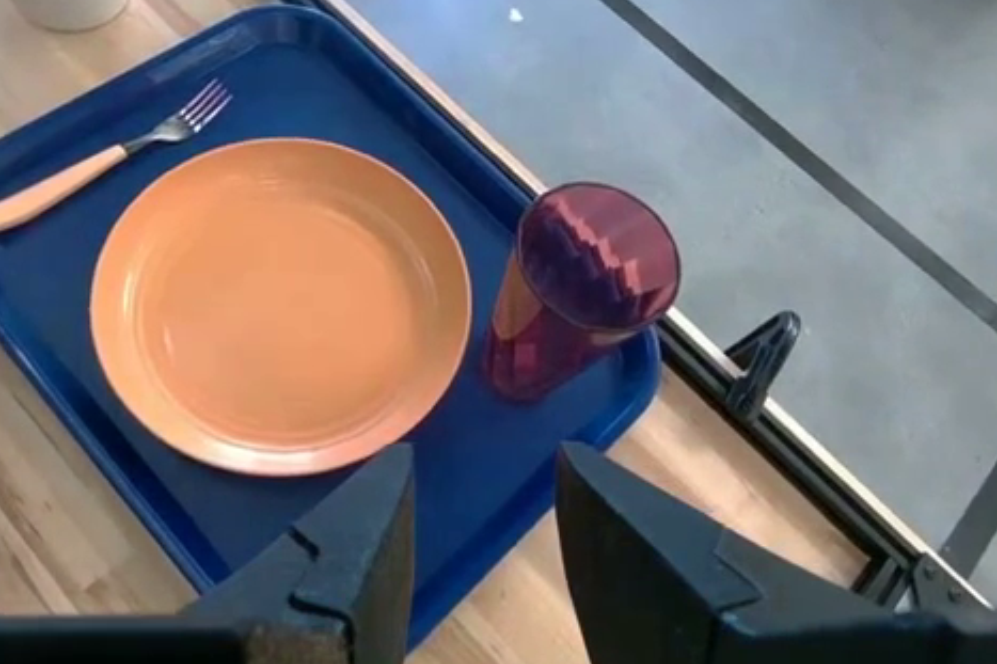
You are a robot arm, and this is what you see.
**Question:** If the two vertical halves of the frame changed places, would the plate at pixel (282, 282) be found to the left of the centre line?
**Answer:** no

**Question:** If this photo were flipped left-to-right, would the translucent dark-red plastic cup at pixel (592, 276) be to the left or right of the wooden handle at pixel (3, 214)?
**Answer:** left

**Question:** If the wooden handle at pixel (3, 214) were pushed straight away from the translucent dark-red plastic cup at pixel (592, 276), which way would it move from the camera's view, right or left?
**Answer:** left

